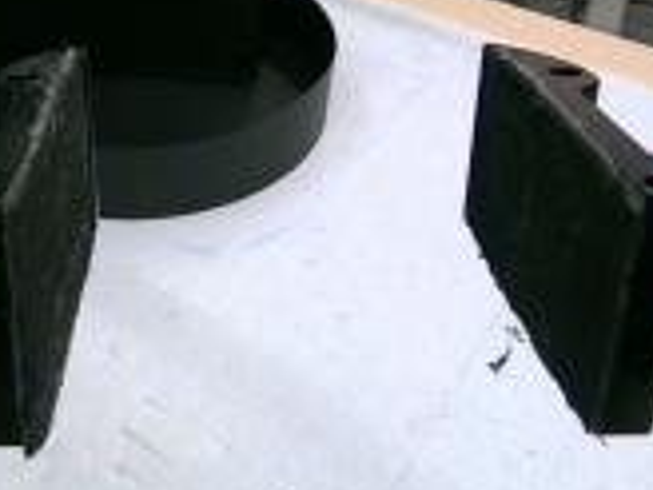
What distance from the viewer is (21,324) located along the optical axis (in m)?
0.081

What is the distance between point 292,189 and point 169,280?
0.062 m

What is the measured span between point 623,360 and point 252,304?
18.0 cm

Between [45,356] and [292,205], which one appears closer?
[45,356]

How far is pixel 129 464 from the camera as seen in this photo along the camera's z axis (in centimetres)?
21.8

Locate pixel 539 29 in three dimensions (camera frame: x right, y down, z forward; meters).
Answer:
(0.105, -0.108, 0.439)

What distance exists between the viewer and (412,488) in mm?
224

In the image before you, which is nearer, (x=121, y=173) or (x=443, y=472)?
(x=443, y=472)

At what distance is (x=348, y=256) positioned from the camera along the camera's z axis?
11.14 inches

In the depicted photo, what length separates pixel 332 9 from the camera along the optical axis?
0.412m

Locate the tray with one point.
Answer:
(248, 113)

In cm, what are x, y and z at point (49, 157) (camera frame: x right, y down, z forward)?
(-3.0, -0.9, 8.9)

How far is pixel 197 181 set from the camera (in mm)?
280

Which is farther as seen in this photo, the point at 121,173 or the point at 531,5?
the point at 531,5

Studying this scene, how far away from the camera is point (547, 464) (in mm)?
234

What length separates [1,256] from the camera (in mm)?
76

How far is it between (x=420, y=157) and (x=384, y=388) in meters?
0.111

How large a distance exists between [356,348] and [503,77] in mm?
152
